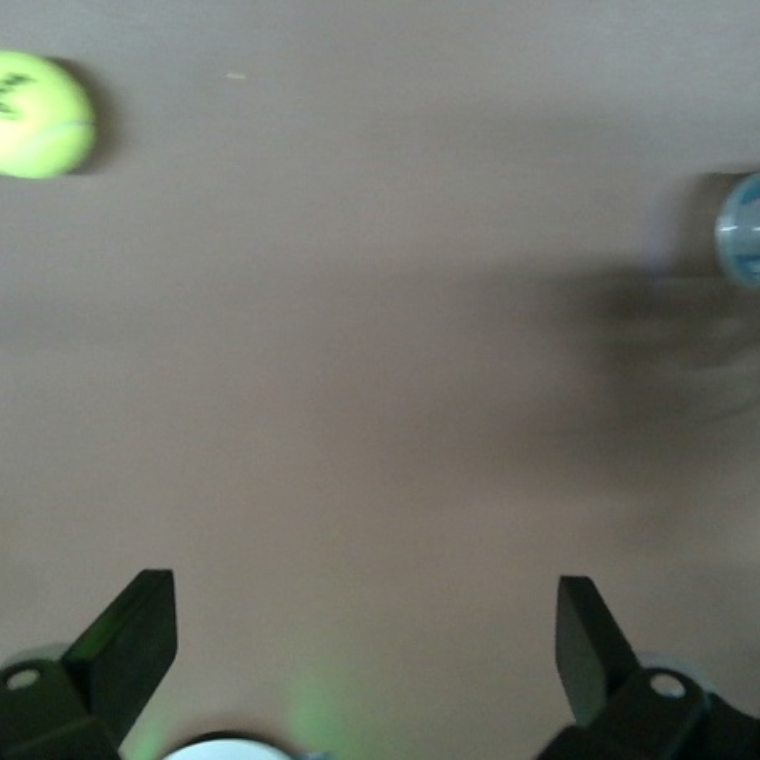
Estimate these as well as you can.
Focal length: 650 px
<question>Horizontal alignment with the tennis ball at column 14, row 112 requires moving which way, left or right?</question>
<answer>Left.</answer>
<question>What distance along the pointing axis separates the jaws from the tennis ball at column 14, row 112?</question>
<answer>19.5 centimeters.</answer>
<question>In the wrist camera image, does the gripper need to move up or down to point straight at the tennis ball at column 14, row 112?</question>
<answer>Up.</answer>
